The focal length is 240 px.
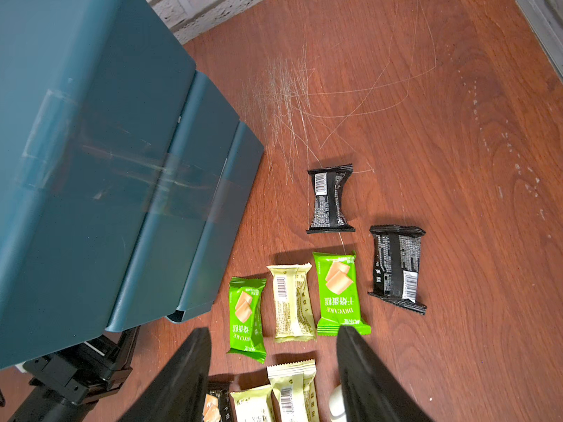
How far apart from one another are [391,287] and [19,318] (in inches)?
10.43

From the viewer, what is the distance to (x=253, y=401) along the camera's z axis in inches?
10.16

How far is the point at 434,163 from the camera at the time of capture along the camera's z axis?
26.1 cm

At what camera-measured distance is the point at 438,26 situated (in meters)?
0.287

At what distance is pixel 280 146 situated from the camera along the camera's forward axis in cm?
32.3

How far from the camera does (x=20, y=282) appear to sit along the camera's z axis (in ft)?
0.370

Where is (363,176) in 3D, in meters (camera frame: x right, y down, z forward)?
(0.097, -0.039, 0.283)

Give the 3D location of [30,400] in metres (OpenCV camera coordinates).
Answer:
(-0.247, 0.174, 0.229)

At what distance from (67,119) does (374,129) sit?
0.931ft

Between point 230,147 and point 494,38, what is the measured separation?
31.5cm

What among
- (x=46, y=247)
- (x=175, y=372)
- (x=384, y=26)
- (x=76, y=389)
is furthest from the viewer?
(x=384, y=26)

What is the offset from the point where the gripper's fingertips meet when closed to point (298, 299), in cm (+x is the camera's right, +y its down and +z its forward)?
(1.9, 3.9, 16.3)

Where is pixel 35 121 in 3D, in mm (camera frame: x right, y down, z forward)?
(-121, -41, 113)

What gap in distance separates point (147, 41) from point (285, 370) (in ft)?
0.963

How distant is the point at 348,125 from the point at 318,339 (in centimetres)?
24.0

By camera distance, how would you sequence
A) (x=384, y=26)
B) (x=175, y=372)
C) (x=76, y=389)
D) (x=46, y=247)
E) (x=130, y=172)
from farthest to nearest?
(x=384, y=26) → (x=76, y=389) → (x=130, y=172) → (x=46, y=247) → (x=175, y=372)

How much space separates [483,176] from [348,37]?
23.3 centimetres

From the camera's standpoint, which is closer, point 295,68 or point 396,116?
point 396,116

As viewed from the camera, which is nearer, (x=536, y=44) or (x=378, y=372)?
(x=378, y=372)

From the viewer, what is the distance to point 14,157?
0.113 m

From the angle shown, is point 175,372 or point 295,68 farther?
point 295,68

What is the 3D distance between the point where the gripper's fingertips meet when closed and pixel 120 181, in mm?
130

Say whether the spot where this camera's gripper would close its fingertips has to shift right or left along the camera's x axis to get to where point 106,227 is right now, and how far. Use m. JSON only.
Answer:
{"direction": "left", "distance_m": 0.108}

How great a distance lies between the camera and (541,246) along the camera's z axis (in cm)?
22.3

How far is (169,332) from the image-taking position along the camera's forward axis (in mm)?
327

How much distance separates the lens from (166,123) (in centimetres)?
16.7

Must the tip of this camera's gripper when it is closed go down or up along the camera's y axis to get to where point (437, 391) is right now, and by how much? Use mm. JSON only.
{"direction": "down", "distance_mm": 109}
